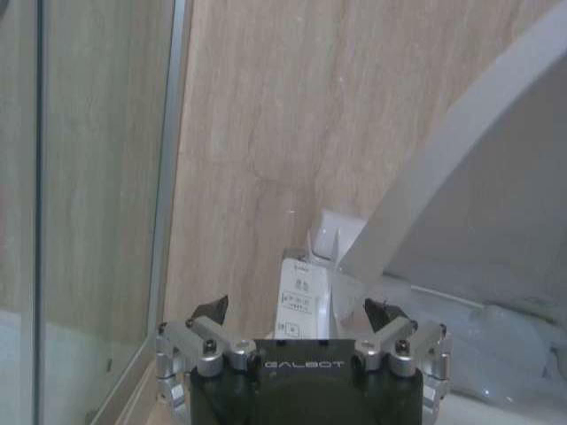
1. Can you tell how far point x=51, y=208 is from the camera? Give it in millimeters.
The depth at point x=51, y=208 is 411 mm.
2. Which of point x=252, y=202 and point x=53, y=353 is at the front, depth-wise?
Depth-wise, of point x=252, y=202 and point x=53, y=353, the nearer is point x=53, y=353.
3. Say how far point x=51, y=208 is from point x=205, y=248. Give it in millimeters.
The Euclidean distance from point x=51, y=208 to point x=205, y=248 measures 389 mm.
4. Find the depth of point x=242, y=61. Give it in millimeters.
The depth at point x=242, y=61 is 701 mm.
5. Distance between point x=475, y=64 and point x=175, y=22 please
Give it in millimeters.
The segment joining point x=475, y=64 and point x=175, y=22 has a length of 719 mm.
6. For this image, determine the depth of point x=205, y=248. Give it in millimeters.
In camera coordinates, point x=205, y=248 has a depth of 774 mm.
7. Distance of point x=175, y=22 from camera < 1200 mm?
yes
